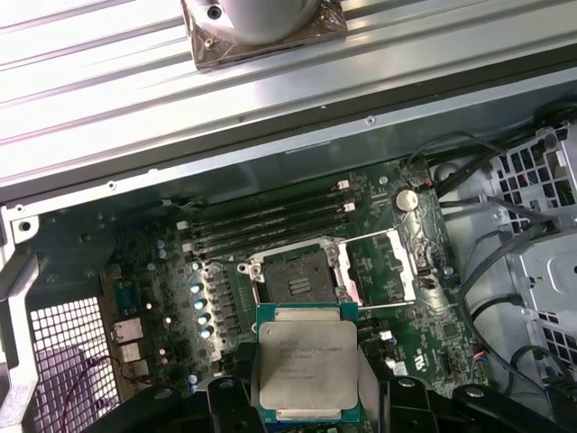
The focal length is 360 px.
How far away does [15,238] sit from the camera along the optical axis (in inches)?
7.32

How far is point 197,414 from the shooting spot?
3.98 inches

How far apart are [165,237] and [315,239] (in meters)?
0.139

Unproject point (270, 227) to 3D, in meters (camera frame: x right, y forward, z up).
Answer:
(-0.014, 0.328, -0.007)

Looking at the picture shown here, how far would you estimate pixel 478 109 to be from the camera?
0.208 meters

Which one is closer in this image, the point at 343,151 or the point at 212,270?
the point at 343,151

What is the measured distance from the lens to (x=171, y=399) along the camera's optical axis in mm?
101

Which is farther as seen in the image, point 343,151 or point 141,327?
point 141,327

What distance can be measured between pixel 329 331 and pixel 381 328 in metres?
0.168

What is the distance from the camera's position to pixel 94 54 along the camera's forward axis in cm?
37.0

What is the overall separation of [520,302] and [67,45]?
513mm

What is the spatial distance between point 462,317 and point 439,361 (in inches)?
1.76

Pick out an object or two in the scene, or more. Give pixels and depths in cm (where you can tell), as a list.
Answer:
- cpu cover (389,264): 32.5 cm
- thin wire locking lever (365,236)

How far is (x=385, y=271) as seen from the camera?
1.066 ft

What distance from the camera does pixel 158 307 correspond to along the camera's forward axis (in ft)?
1.068

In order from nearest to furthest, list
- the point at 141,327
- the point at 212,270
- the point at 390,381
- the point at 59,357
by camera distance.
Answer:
the point at 390,381, the point at 59,357, the point at 141,327, the point at 212,270

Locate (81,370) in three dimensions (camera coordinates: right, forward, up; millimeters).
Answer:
(-144, 249, -106)

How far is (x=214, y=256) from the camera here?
1.075 feet
